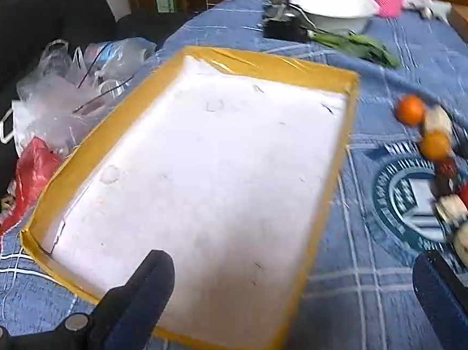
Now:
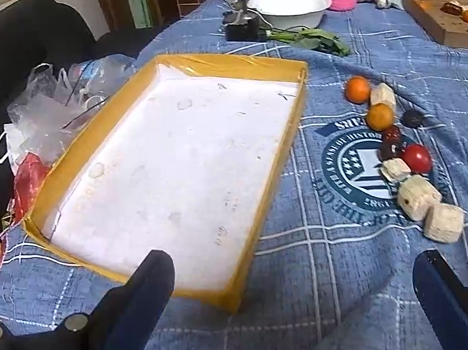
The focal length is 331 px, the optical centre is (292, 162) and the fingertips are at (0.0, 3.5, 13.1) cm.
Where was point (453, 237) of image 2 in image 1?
out of view
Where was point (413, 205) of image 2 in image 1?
out of view
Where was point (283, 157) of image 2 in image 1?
[330, 182]
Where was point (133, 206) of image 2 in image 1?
[152, 224]
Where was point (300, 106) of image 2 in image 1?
[348, 122]
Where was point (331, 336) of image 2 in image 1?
out of view
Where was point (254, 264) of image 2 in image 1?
[296, 309]
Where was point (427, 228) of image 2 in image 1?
out of view
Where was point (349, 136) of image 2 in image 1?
[401, 163]
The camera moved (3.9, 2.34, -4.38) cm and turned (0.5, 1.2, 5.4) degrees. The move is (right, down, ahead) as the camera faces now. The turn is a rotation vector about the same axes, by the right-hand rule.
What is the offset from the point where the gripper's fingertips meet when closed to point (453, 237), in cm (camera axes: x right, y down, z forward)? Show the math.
Match in image 1: out of view, so can't triangulate
Depth ≈ 25.4 cm
Right of the camera ≈ 13.7 cm
Down from the camera ≈ 6.4 cm
From the fingertips = (right, down, depth) - fingertips = (13.7, 6.4, 25.4) - (0.0, 3.5, 13.1) = (13.7, 2.9, 12.3) cm
Between the fingers? no
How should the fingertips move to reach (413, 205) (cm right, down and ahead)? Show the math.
Match in image 1: out of view, so can't triangulate
Depth ≈ 27.1 cm
Right of the camera ≈ 10.4 cm
Down from the camera ≈ 3.7 cm
From the fingertips = (right, down, depth) - fingertips = (10.4, 3.7, 27.1) - (0.0, 3.5, 13.1) = (10.4, 0.2, 14.0) cm
Between the fingers? no
